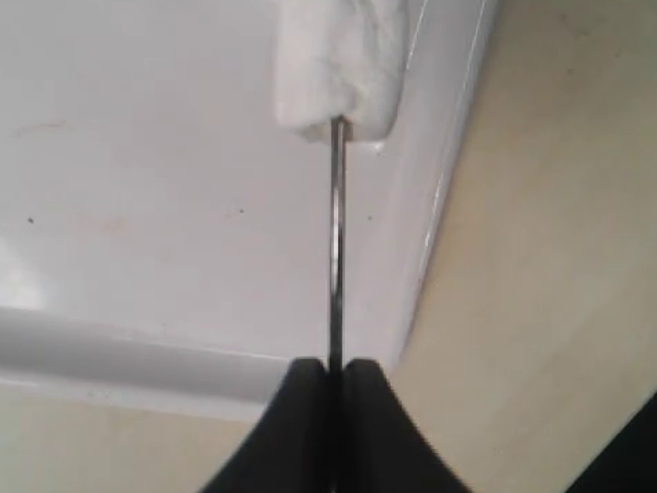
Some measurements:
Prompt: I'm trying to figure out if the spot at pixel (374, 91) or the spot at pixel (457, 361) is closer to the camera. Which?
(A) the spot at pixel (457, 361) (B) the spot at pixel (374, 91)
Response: (B)

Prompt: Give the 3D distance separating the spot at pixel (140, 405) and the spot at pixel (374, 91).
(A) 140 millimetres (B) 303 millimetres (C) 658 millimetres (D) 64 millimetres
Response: (A)

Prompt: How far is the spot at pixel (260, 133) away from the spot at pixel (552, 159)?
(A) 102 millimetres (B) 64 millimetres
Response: (A)

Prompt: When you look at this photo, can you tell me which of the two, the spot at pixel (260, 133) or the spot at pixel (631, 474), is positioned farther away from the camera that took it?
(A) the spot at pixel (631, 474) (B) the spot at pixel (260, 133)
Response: (A)

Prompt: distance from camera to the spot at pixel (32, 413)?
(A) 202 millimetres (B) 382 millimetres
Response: (A)

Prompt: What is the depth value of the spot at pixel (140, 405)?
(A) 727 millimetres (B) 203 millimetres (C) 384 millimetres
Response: (B)

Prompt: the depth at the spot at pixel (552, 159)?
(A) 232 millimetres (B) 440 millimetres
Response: (A)

